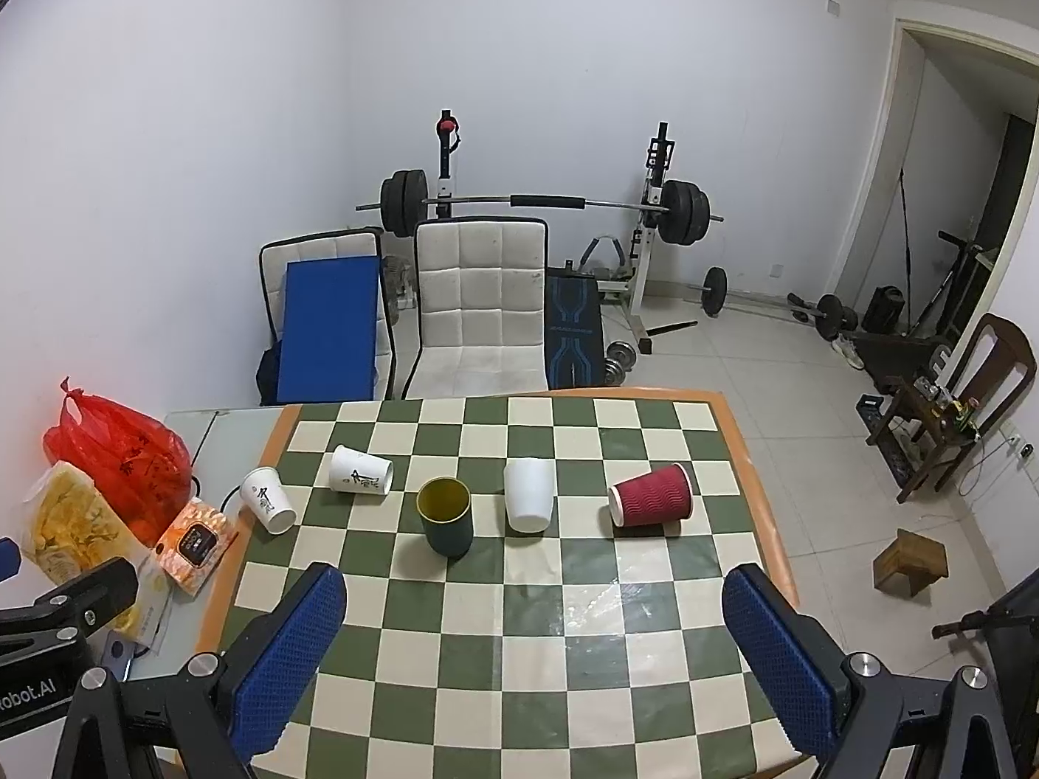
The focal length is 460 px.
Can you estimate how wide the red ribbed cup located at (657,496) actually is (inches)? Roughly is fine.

3

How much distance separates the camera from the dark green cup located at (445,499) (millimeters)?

606

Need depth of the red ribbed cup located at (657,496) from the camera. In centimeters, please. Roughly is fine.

64

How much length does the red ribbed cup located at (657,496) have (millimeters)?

122

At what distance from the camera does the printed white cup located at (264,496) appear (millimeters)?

607

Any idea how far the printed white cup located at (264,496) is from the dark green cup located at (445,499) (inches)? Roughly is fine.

12

